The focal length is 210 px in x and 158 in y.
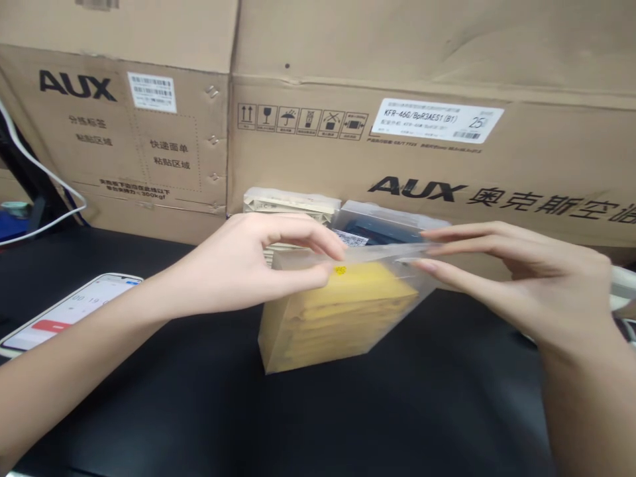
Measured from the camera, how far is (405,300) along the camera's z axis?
0.212 meters

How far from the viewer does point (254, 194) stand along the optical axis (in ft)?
1.034

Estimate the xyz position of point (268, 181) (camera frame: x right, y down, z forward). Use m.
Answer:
(-0.087, -0.131, 0.351)

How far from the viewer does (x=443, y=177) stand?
34.6 cm

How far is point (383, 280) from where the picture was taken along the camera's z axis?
0.607 feet

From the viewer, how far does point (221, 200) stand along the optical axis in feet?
1.214

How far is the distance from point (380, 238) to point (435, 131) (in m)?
0.196

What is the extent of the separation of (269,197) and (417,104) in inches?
9.52

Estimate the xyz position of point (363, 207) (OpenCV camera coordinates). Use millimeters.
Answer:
(65, -61, 331)

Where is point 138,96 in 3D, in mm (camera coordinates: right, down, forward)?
(-257, -272, 257)

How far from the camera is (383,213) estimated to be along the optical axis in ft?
1.055

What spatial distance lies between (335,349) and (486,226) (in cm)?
22.0

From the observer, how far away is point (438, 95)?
0.950 ft

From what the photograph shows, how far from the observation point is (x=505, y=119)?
31.0 cm

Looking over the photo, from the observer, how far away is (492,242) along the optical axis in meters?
0.174
